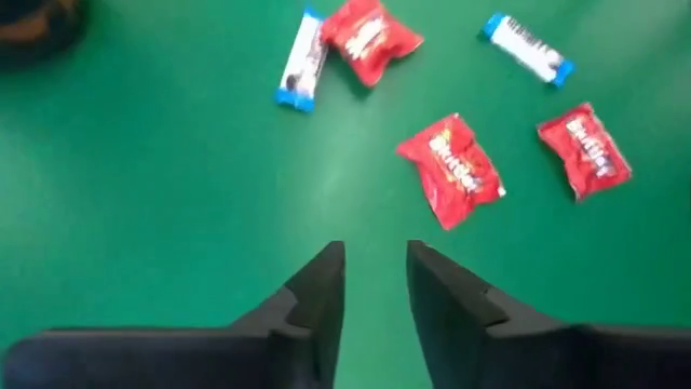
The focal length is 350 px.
* **camera range to the red packet at (459, 176):** 29.6 cm
* **fingertip-to-red packet at (459, 176) lateral offset:** right 8.4 cm
